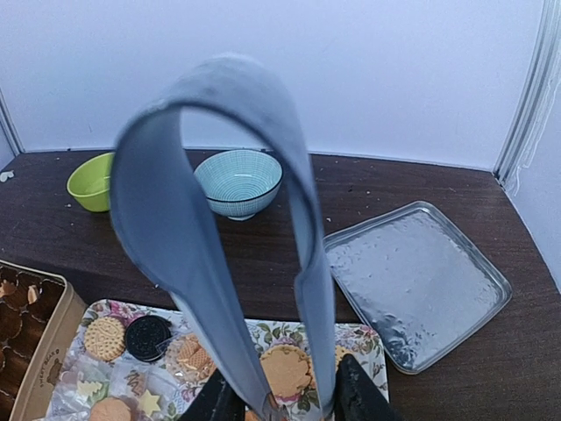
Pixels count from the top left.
**The tan cookie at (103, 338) should sit in the middle of the final image. Trimming is not allowed, only adding canvas: which side, left or right?**
left

**Once the photo is flipped left to right, which side of the frame holds the tan cookie, right or left?**
right

